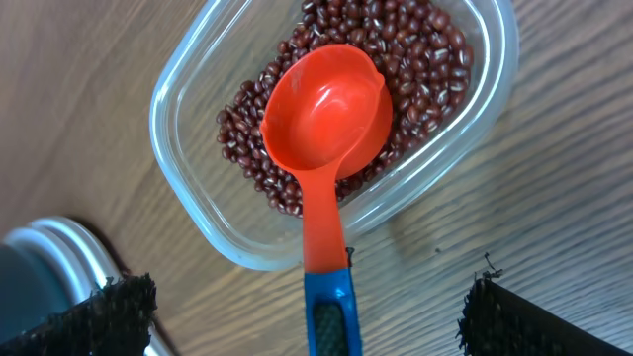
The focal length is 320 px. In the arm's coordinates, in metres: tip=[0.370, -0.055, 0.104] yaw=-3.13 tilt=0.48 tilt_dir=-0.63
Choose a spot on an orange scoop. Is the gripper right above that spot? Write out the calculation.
Orange scoop: at (326, 124)
Going straight down, the gripper lands at: (342, 259)
Offset right in the image: about -0.025 m
Offset up in the image: about 0.050 m
Image right, in the arm's axes = (cos(yaw), sin(yaw)) = (cos(-3.13), sin(-3.13)) = (-1.000, -0.012)
Image up, in the arm's axes = (-sin(yaw), cos(yaw)) = (0.012, -1.000)
Move = offset right * image right + offset up * image up = -0.025 * (-1.000, -0.012) + 0.050 * (0.012, -1.000) = (0.026, -0.050) m
Target = tip + move = (0.370, -0.055) + (0.026, -0.050) = (0.396, -0.105) m
Distance to move = sqrt(0.026^2 + (-0.050)^2) = 0.056 m
Lined up (within 0.02 m)? 0.056 >= 0.02, so no
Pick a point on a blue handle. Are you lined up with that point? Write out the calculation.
Blue handle: at (330, 297)
Going straight down, the gripper lands at: (342, 259)
Offset right in the image: about -0.002 m
Offset up in the image: about -0.014 m
Image right, in the arm's axes = (cos(yaw), sin(yaw)) = (cos(-3.13), sin(-3.13)) = (-1.000, -0.012)
Image up, in the arm's axes = (-sin(yaw), cos(yaw)) = (0.012, -1.000)
Move = offset right * image right + offset up * image up = -0.002 * (-1.000, -0.012) + (-0.014) * (0.012, -1.000) = (0.002, 0.014) m
Target = tip + move = (0.370, -0.055) + (0.002, 0.014) = (0.372, -0.041) m
Distance to move = sqrt(0.002^2 + 0.014^2) = 0.014 m
Lined up (within 0.02 m)? 0.014 < 0.02, so yes
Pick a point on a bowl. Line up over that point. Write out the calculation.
Bowl: at (233, 233)
Going straight down, the gripper lands at: (342, 259)
Offset right in the image: about -0.063 m
Offset up in the image: about -0.004 m
Image right, in the arm's axes = (cos(yaw), sin(yaw)) = (cos(-3.13), sin(-3.13)) = (-1.000, -0.012)
Image up, in the arm's axes = (-sin(yaw), cos(yaw)) = (0.012, -1.000)
Move = offset right * image right + offset up * image up = -0.063 * (-1.000, -0.012) + (-0.004) * (0.012, -1.000) = (0.063, 0.005) m
Target = tip + move = (0.370, -0.055) + (0.063, 0.005) = (0.433, -0.050) m
Distance to move = sqrt(0.063^2 + 0.005^2) = 0.063 m
Lined up already (within 0.02 m)? 0.063 >= 0.02, so no
